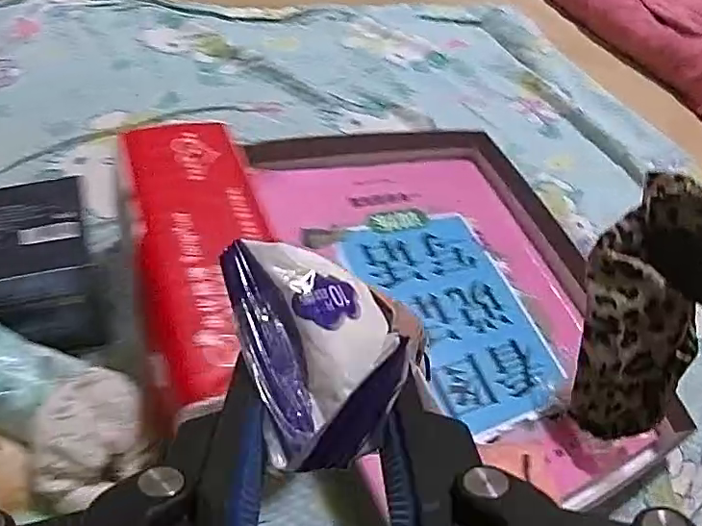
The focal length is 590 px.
Prompt: Edge to edge, how wide is the tissue packet at pixel (329, 363)?
Response: 29 mm

Prompt: How long is the tissue packet at pixel (329, 363) in reality?
Response: 42 mm

Prompt: please estimate depth for the tissue packet at pixel (329, 363)
Response: 105 mm

